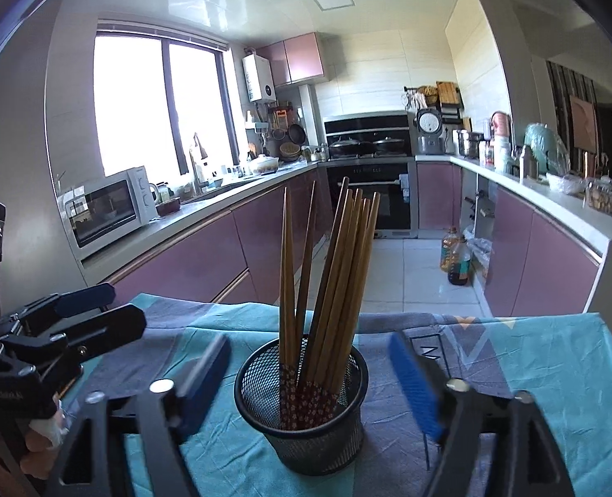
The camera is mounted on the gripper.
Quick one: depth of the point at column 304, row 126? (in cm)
Roughly 264.0 centimeters from the viewpoint.

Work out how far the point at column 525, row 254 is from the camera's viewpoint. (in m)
I'd say 0.663 meters.

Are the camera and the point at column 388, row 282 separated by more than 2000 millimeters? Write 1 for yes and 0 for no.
0

